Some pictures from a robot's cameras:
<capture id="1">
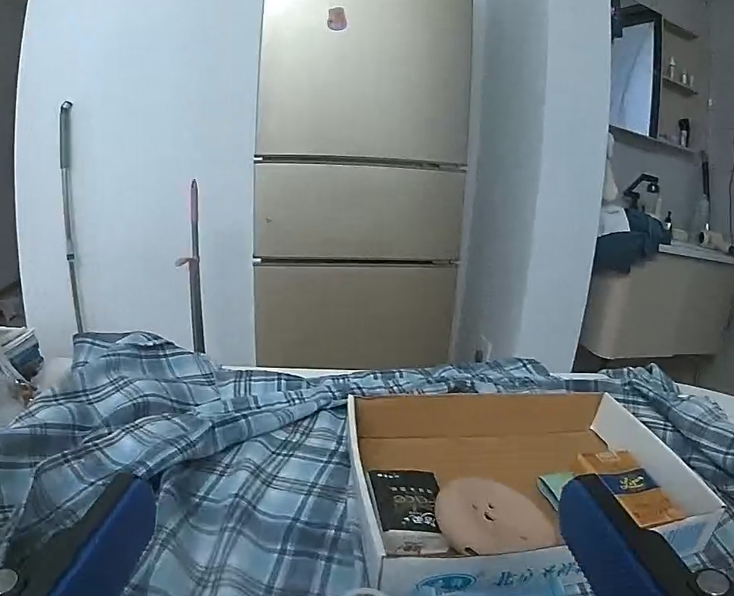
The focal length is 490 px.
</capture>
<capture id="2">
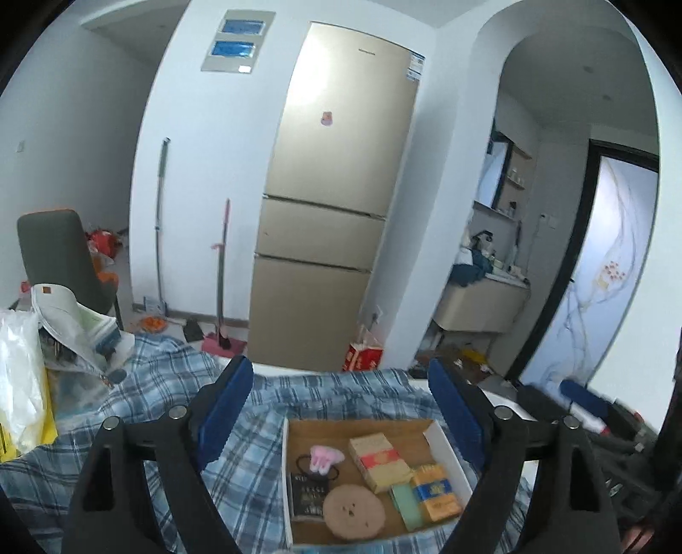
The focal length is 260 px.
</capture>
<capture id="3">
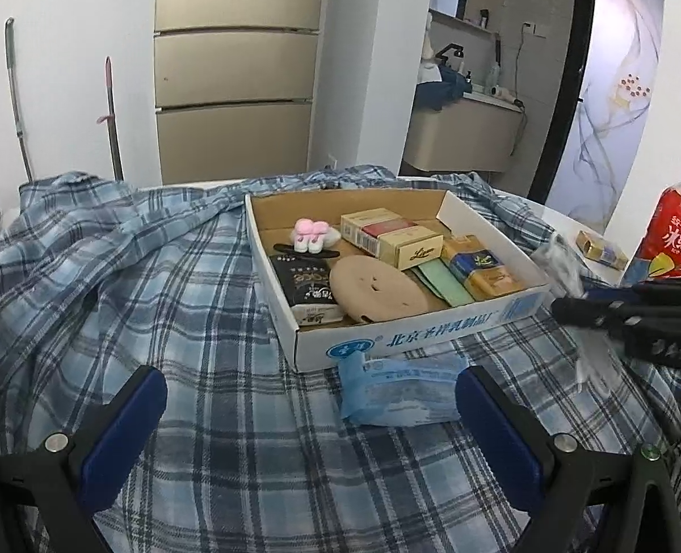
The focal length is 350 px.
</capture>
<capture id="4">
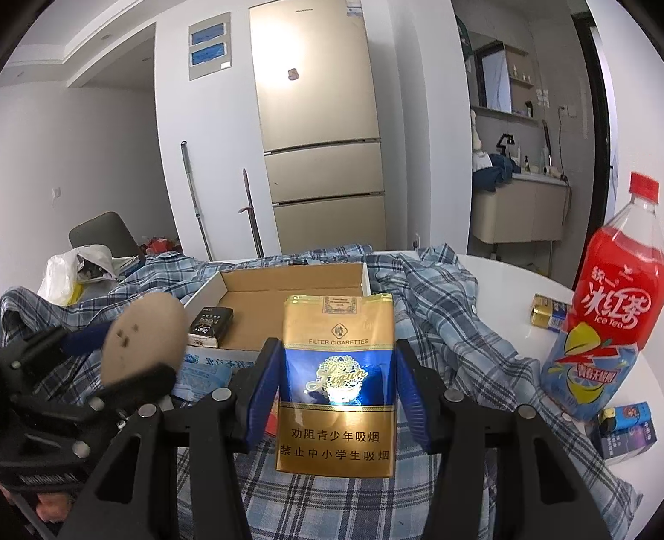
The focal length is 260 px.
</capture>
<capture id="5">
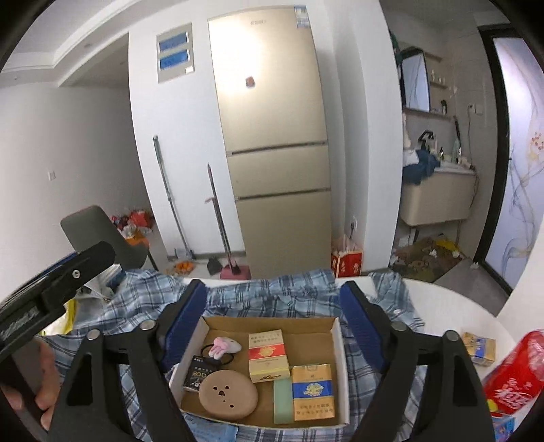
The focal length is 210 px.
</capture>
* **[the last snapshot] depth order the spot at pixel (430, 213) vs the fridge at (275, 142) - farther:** The spot at pixel (430, 213)
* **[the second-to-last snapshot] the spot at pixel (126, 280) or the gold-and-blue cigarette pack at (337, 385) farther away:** The spot at pixel (126, 280)
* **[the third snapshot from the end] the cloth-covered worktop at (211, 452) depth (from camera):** 16.2 cm
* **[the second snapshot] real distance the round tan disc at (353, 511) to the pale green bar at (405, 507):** 7.8 cm
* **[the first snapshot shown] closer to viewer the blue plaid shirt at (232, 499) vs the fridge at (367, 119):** The blue plaid shirt
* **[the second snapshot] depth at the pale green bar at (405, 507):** 24.2 cm
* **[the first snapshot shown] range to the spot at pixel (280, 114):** 107.8 cm
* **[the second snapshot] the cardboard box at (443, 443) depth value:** 33.0 cm
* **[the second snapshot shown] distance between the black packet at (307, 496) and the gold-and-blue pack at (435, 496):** 16.6 cm
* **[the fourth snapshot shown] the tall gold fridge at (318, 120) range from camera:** 100.8 cm
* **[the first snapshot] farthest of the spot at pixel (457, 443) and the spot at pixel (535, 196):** The spot at pixel (535, 196)
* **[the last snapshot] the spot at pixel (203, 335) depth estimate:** 32.9 cm
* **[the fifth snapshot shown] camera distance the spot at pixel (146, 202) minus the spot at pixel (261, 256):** 183.9 cm
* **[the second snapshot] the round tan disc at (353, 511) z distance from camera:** 21.8 cm
